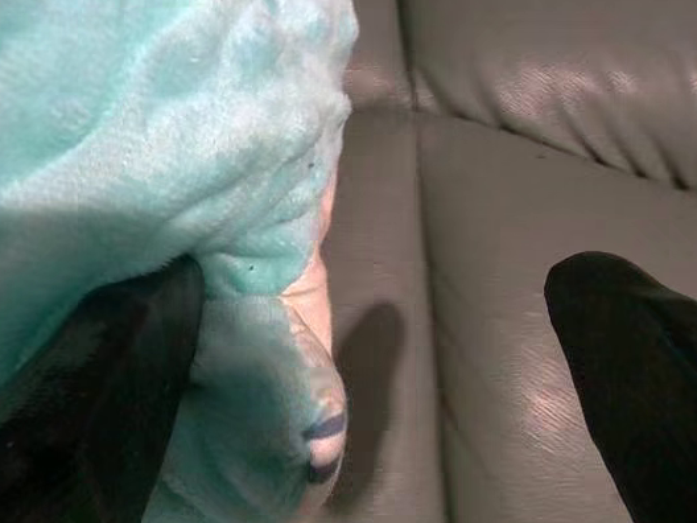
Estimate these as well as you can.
The camera sees the point at 642,457 at a depth of 77 mm.
The z-distance from the camera to the point at 103,120 is 73 mm.
From the viewpoint of this photo, the point at 119,408 is 66 mm away.
The point at 178,465 has a depth from the camera of 98 mm.
When the point at 457,367 and the point at 90,330 are compared by distance to the camera, the closer is the point at 90,330.
A string stretched from the point at 479,106 to the point at 119,408 would measure 208 mm.
The point at 479,106 appears at a camera distance of 236 mm.
